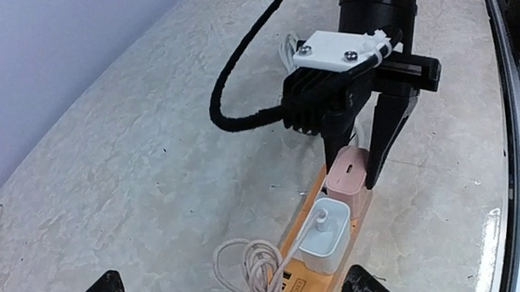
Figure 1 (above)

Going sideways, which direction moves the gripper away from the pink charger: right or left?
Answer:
Left.
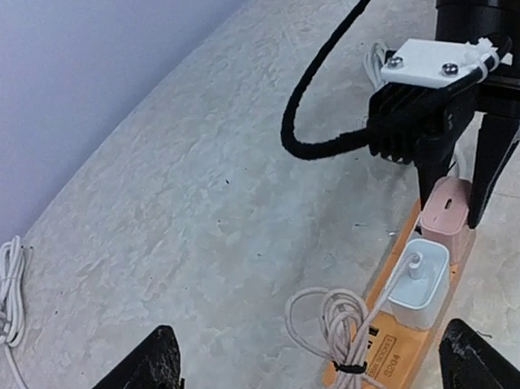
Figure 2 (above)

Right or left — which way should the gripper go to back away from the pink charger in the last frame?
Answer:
Left.
